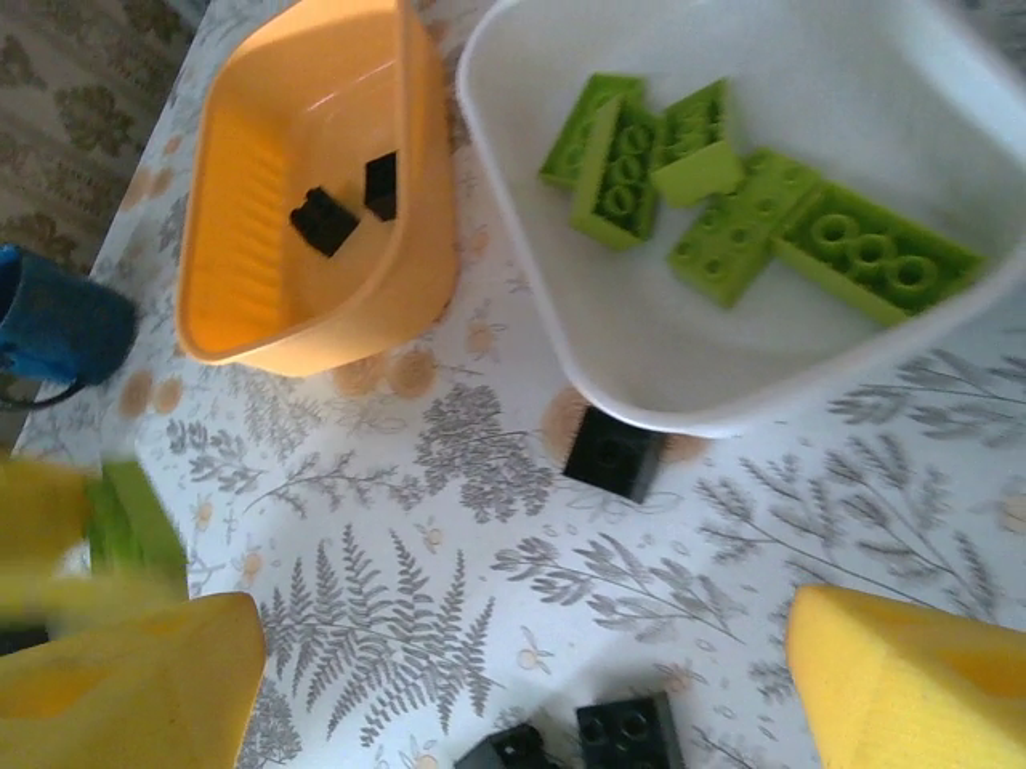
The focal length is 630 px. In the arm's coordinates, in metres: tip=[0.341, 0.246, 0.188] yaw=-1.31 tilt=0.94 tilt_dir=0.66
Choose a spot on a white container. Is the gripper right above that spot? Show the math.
White container: at (882, 92)
Going straight down, the gripper lands at: (735, 633)
Offset right in the image ≈ 0.093 m
Offset up in the image ≈ 0.204 m
Image right, in the arm's axes = (cos(yaw), sin(yaw)) = (cos(-1.31), sin(-1.31)) = (0.258, -0.966)
Image up, in the arm's axes = (-sin(yaw), cos(yaw)) = (0.966, 0.258)
Move = offset right · image right + offset up · image up = 0.093 · (0.258, -0.966) + 0.204 · (0.966, 0.258) = (0.221, -0.037) m
Target = tip + move = (0.341, 0.246) + (0.221, -0.037) = (0.562, 0.209) m
Length of the move = √(0.221² + (-0.037)²) = 0.224 m
Lined up (within 0.02 m)? 0.224 ≥ 0.02, so no
